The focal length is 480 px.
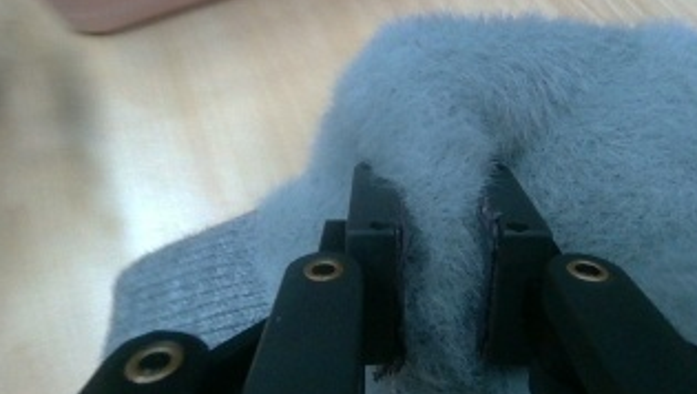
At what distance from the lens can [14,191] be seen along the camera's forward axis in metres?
0.211

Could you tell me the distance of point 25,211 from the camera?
0.206 meters

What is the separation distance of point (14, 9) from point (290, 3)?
0.148 meters

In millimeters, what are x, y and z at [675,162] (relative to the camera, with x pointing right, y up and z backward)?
(59, 6, -82)

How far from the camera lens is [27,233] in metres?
0.201

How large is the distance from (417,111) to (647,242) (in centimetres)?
4.6

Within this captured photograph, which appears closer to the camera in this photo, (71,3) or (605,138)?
(605,138)

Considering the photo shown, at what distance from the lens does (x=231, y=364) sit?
0.067 m

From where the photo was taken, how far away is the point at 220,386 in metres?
0.064

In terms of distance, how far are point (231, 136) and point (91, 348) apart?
0.096 m

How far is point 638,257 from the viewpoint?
8.1 centimetres

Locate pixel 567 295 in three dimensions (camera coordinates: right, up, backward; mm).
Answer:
(30, -13, -63)

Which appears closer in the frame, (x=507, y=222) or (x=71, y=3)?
(x=507, y=222)

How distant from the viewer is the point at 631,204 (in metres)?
0.082

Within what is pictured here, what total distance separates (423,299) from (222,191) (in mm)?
139

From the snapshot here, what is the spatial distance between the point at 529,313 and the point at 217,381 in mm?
47

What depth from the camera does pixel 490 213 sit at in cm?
7.8

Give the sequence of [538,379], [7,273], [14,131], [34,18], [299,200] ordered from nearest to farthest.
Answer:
[538,379] < [299,200] < [7,273] < [14,131] < [34,18]

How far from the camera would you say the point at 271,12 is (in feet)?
0.803

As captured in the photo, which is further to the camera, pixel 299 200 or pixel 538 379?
pixel 299 200

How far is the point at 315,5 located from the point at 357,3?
0.071 feet

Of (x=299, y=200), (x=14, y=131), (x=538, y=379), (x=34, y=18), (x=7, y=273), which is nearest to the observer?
(x=538, y=379)

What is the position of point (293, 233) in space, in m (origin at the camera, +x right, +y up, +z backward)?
(-0.013, -0.009, -0.118)
